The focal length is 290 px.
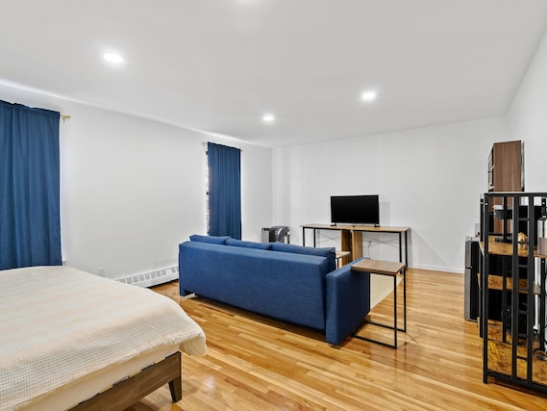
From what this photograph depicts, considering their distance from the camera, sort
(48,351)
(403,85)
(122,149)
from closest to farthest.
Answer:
(48,351) < (403,85) < (122,149)

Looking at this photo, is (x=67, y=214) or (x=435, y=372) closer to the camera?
(x=435, y=372)

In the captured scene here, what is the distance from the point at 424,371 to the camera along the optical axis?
216 centimetres

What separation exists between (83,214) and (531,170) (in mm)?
4869

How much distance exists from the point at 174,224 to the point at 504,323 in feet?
13.9

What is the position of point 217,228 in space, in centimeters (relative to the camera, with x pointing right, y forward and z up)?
(-104, 543, -43)

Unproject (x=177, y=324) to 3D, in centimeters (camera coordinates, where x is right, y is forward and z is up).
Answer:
(-60, 183, -74)

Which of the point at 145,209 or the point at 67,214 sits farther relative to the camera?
the point at 145,209

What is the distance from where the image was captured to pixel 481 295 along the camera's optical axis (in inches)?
103

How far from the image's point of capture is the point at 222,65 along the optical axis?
8.69ft

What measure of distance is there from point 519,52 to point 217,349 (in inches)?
141

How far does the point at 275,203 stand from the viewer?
7084 millimetres

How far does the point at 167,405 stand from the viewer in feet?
6.02

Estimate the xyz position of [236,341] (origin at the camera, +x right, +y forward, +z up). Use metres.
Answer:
(-0.33, 2.65, -1.23)

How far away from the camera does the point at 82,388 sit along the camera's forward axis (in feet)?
4.65

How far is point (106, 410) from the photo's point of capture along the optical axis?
1.52 metres

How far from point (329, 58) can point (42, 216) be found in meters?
3.46

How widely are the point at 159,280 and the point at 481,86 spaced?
488cm

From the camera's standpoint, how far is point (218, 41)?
7.35 feet

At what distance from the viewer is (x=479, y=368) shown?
218cm

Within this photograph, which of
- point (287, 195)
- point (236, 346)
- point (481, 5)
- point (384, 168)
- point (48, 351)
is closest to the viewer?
point (48, 351)

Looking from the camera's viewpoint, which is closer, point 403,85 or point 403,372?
point 403,372

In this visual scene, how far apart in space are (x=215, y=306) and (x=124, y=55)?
2.74 metres
